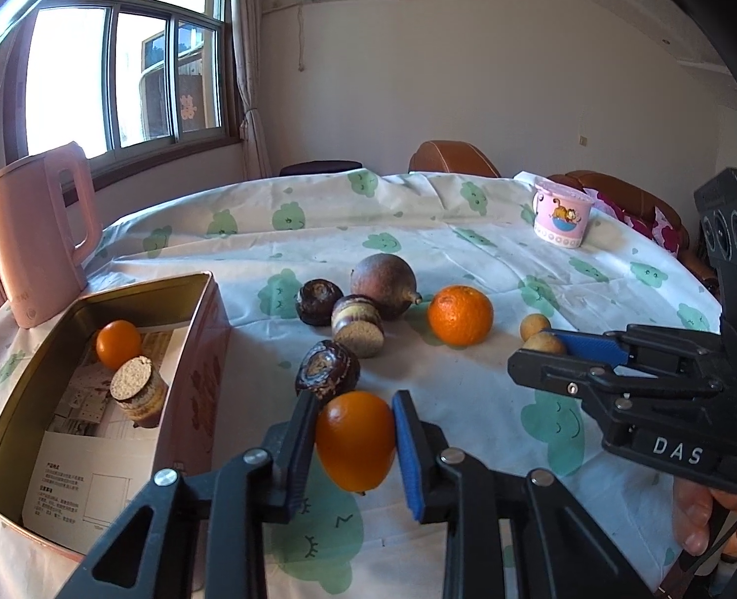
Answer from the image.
Of the spot at pixel 140,352 and the spot at pixel 345,113, the camera is closer to the spot at pixel 140,352.
Of the spot at pixel 209,462 and the spot at pixel 565,154, the camera is closer to the spot at pixel 209,462.
Of the spot at pixel 552,161 and the spot at pixel 127,219, the camera is closer to the spot at pixel 127,219.
The spot at pixel 330,487 appears at a camera distance of 118 mm.
The 3D distance between the spot at pixel 209,462 and the spot at pixel 140,352 comes to 117 mm.
